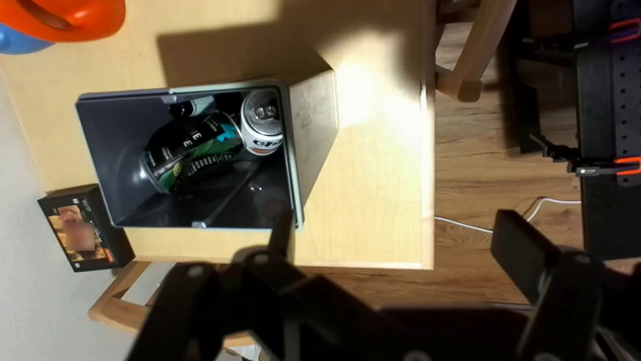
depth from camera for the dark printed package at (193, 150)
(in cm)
It's roughly 42 centimetres from the lens.
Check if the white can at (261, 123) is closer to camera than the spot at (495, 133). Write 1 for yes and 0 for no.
1
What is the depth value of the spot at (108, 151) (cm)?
Maybe 40 centimetres.
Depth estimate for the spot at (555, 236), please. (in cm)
It's 151 centimetres away.
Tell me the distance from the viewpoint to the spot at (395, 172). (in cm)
The camera is 70 centimetres from the spot at (395, 172).
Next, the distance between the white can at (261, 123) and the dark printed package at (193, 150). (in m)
roughly 0.10 metres
